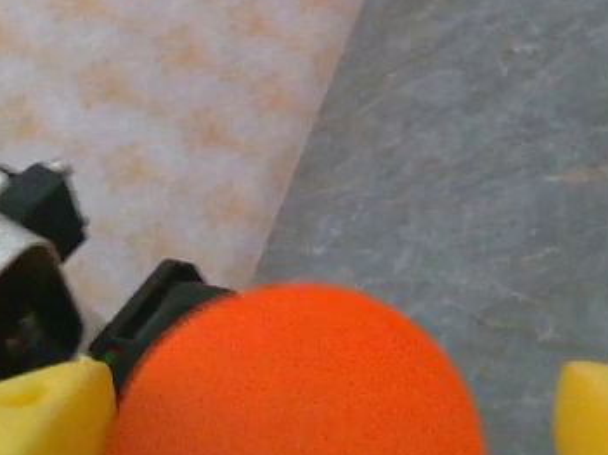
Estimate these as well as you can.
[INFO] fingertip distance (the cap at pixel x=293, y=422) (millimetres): 8
